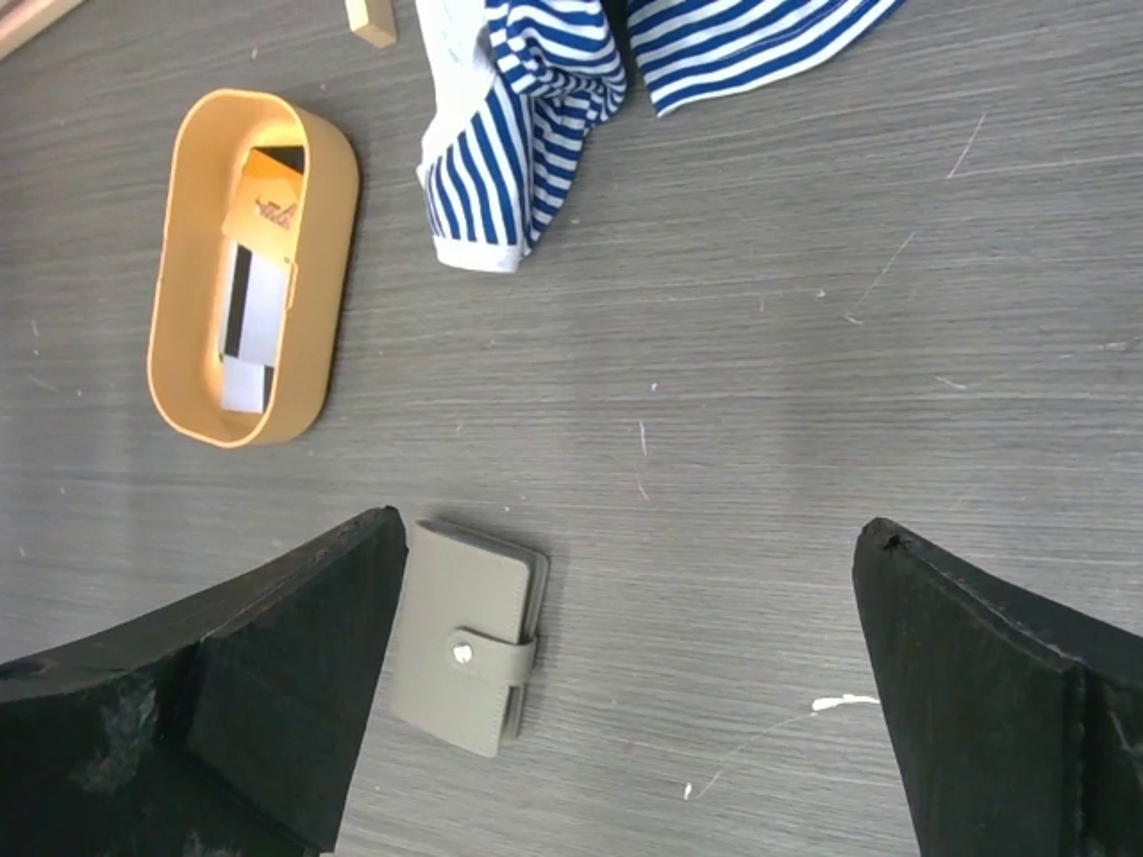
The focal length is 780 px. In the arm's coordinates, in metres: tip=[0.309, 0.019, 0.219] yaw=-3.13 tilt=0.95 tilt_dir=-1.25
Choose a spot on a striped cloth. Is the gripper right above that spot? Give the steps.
Striped cloth: pixel (518, 125)
Where the gripper would land: (814, 483)
Gap right in the image ≈ -0.109 m
Gap up in the image ≈ 0.149 m
Image right, in the arm's axes = (cos(yaw), sin(yaw)) = (cos(-3.13), sin(-3.13)) = (-1.000, -0.012)
Image up, in the arm's axes = (-sin(yaw), cos(yaw)) = (0.012, -1.000)
Move = gap right * image right + gap up * image up = -0.109 * (-1.000, -0.012) + 0.149 * (0.012, -1.000) = (0.111, -0.148) m
Target = tip + move = (0.309, 0.019) + (0.111, -0.148) = (0.420, -0.129) m
Length of the move = sqrt(0.111^2 + (-0.148)^2) = 0.185 m
Lined up (within 0.02 m)? 0.185 >= 0.02, so no
